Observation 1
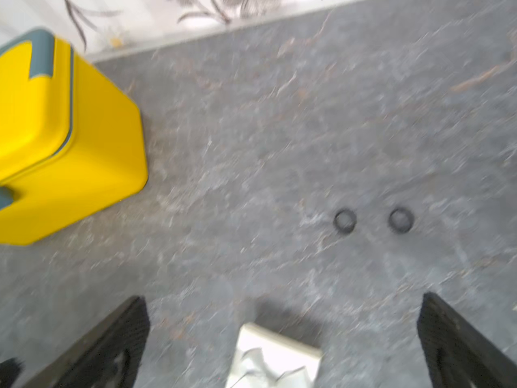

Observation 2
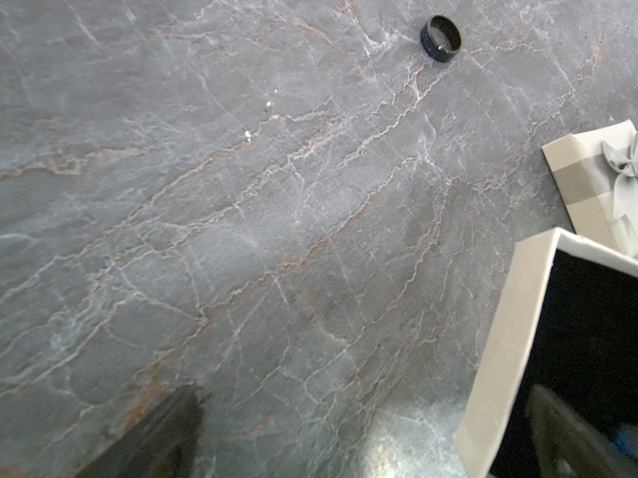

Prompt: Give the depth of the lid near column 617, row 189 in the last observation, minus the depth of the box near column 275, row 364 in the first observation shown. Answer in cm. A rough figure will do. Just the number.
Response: -5

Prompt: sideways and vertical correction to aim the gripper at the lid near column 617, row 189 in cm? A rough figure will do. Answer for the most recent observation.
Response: 14 to the right / 2 up

